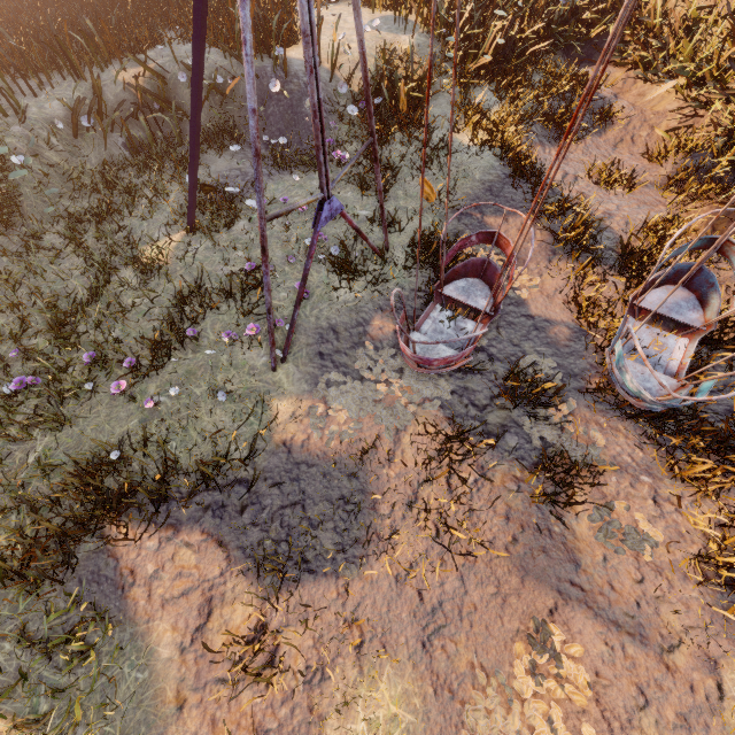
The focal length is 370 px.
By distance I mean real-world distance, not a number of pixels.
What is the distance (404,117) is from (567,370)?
7213mm

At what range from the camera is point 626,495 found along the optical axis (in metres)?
4.44

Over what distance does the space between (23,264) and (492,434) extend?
27.4 ft

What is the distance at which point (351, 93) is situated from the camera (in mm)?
8484

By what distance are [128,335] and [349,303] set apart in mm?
3395

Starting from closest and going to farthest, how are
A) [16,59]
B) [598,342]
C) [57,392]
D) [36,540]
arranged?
[36,540] → [57,392] → [598,342] → [16,59]

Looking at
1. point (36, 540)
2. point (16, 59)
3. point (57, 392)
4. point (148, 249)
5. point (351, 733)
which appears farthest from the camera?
point (16, 59)

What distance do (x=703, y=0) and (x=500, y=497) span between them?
14071mm

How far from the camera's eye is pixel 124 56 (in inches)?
356

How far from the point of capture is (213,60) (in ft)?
29.7

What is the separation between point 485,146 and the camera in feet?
26.4

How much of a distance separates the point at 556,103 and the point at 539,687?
1157 cm

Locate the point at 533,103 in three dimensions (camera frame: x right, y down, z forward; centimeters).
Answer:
(418, -664, 926)

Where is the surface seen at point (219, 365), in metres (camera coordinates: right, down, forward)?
(-2.11, -0.02, 5.25)

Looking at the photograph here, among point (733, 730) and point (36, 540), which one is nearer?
point (733, 730)

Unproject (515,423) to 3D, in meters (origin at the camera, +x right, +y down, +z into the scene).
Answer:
(1.99, 0.75, 4.95)

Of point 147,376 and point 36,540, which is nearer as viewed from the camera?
point 36,540

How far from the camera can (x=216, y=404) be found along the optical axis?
16.1 ft

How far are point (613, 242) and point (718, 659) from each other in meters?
6.34

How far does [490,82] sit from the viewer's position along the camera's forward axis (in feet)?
32.1

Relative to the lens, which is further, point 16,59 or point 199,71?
point 16,59

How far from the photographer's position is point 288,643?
3234 millimetres

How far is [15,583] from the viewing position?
144 inches
